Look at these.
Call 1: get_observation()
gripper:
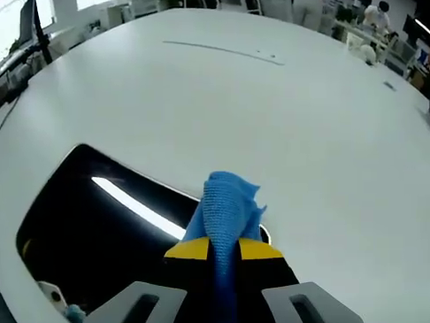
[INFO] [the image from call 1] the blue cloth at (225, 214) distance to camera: 10.6 cm
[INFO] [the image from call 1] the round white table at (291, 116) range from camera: 22.0 cm
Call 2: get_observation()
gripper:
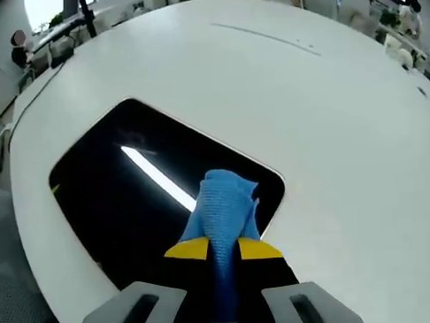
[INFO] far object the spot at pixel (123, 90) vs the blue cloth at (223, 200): the spot at pixel (123, 90)
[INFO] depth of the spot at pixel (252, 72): 24.5 cm
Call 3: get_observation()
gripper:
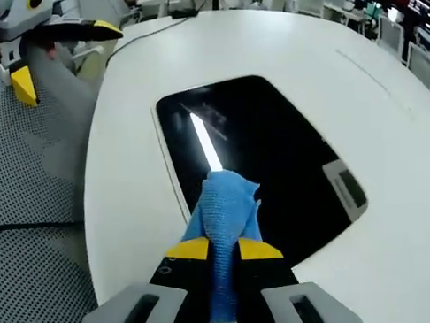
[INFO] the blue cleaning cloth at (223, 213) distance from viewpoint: 10.7 cm
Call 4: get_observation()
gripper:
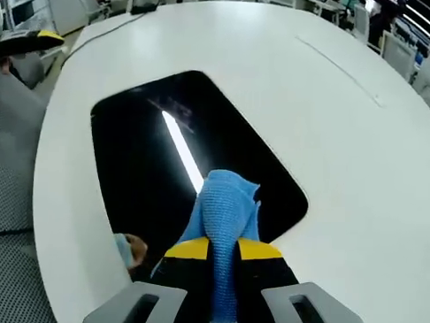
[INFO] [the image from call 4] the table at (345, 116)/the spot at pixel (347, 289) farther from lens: the table at (345, 116)
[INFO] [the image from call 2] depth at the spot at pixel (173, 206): 14.2 cm
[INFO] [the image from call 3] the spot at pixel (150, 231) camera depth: 13.5 cm
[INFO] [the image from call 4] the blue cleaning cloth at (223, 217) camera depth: 10.8 cm
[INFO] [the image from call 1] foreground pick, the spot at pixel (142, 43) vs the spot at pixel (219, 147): the spot at pixel (219, 147)
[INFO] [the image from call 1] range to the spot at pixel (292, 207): 14.9 cm
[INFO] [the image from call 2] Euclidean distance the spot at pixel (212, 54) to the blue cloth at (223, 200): 26.9 cm
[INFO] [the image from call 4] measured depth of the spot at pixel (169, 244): 12.3 cm
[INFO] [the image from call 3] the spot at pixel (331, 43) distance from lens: 40.7 cm
